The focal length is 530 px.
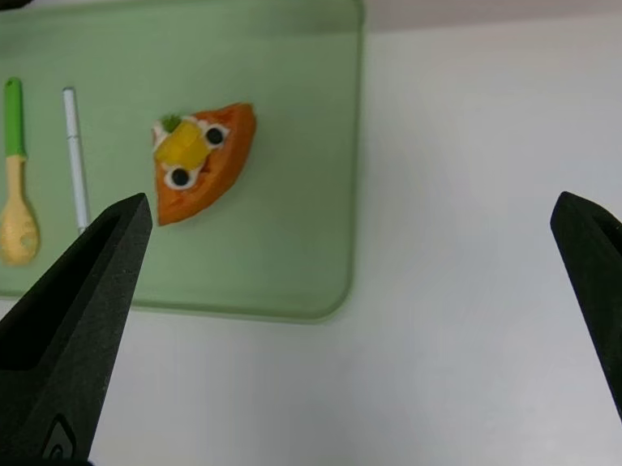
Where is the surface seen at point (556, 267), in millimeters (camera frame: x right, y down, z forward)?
(167, 24, 359)

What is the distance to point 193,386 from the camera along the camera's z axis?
0.415 meters

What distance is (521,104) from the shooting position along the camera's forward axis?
375 mm

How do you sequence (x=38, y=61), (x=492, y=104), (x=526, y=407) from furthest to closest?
(x=38, y=61)
(x=492, y=104)
(x=526, y=407)

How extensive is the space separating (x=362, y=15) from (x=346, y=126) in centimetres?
8.9

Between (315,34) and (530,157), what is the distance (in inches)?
7.48

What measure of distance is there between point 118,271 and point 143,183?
365mm

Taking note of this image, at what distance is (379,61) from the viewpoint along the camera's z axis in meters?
0.404

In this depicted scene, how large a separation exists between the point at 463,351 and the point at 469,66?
0.206 metres

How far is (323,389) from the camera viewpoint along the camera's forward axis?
0.390 m

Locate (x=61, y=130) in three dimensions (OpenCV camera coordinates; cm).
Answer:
(-22.6, -9.2, 47.0)

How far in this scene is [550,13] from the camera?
0.377m

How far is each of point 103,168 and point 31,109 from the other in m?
0.101

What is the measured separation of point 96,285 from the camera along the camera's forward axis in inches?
3.40

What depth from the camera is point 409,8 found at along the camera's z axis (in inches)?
15.89

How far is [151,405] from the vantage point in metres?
0.422

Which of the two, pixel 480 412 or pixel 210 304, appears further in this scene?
pixel 210 304

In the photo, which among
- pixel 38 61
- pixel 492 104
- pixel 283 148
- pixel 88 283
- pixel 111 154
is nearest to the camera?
pixel 88 283

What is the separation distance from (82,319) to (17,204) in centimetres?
44.3

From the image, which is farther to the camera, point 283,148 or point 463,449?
point 283,148

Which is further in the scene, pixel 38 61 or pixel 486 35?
pixel 38 61

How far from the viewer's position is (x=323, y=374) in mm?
391

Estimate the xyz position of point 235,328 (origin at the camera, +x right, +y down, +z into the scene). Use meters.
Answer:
(-0.059, 0.075, 0.411)
